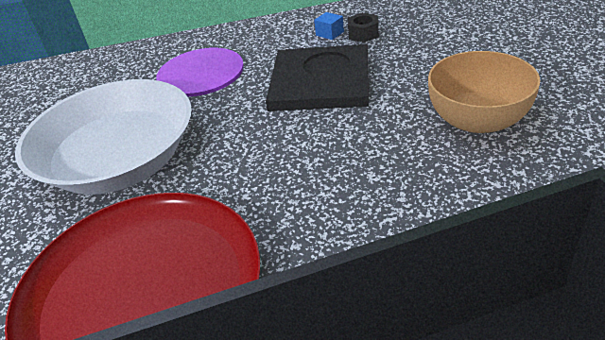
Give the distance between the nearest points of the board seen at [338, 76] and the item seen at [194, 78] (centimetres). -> 3.6
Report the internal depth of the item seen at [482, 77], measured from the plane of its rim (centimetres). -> 3.3
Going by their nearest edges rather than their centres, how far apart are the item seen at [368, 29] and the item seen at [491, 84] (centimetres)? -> 12.8
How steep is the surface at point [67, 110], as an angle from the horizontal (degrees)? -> 56
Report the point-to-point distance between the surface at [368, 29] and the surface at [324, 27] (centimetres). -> 4.8
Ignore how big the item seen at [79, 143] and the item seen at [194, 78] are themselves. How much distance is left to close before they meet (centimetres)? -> 2.7
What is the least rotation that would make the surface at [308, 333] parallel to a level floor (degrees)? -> 90
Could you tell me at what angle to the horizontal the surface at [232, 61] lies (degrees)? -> 0
